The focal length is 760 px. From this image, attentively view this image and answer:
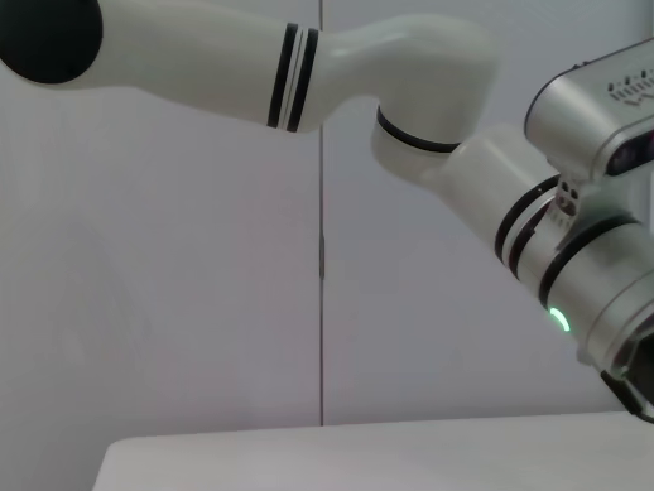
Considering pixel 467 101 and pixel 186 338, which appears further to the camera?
pixel 186 338

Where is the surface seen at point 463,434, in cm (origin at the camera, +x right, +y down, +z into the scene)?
(14.4, 19.9, 80.1)

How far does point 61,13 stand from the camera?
0.420m

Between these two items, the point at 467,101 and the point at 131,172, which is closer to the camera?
the point at 467,101

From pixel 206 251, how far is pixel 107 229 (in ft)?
0.336

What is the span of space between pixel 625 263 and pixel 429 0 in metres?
0.495

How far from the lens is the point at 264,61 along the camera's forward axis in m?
0.452

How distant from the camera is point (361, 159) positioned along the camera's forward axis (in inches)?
32.35

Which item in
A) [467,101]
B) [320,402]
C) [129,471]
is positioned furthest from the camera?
[320,402]

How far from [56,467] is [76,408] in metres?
0.067

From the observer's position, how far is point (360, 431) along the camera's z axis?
811 millimetres

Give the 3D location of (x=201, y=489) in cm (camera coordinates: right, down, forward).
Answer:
(-10.8, 21.0, 65.7)

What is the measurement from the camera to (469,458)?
73.2 centimetres

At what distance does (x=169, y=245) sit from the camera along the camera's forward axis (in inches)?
31.52

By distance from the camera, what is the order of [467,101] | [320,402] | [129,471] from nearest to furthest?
[467,101] → [129,471] → [320,402]

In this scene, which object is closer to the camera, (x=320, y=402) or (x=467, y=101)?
(x=467, y=101)

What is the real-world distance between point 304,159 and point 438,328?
240 mm

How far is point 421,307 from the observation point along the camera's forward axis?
84.6cm

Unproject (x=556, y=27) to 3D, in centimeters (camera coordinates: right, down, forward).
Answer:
(24.9, -23.7, 84.2)

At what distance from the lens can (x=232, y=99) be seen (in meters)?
0.463

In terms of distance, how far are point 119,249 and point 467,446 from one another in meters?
0.408

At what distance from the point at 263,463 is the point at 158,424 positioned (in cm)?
15.6

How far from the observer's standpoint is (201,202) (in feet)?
2.628
